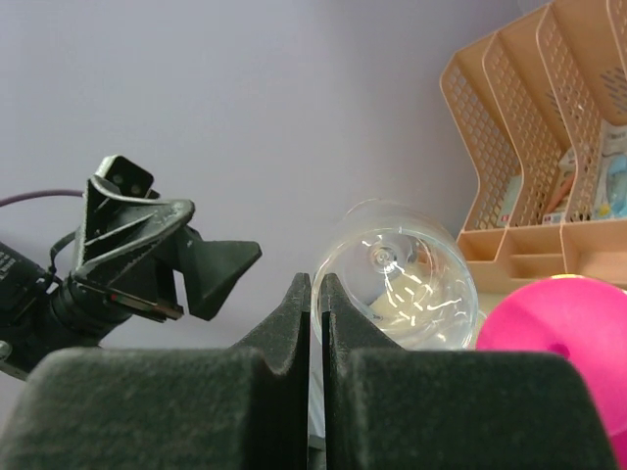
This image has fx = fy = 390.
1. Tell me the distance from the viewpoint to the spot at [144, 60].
0.591 m
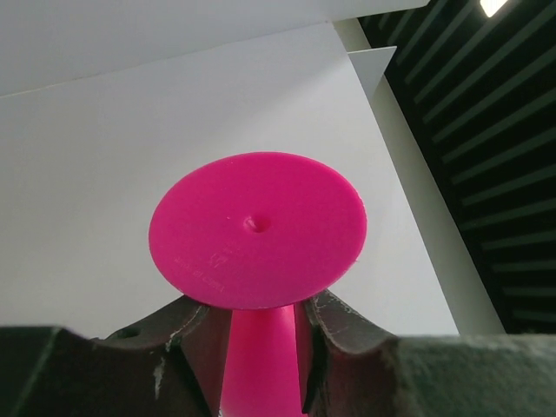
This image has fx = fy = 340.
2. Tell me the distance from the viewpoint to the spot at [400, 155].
2.223 m
